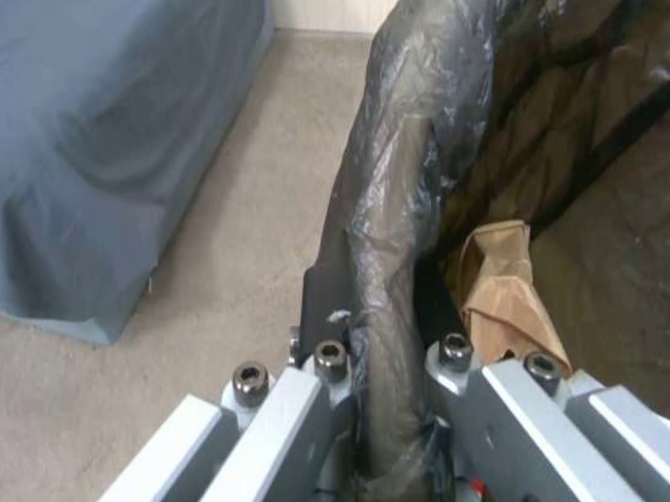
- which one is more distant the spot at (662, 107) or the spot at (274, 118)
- the spot at (274, 118)
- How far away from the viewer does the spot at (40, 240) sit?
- 16.2in
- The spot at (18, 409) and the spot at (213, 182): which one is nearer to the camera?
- the spot at (18, 409)
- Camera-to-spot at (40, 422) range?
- 21.5in
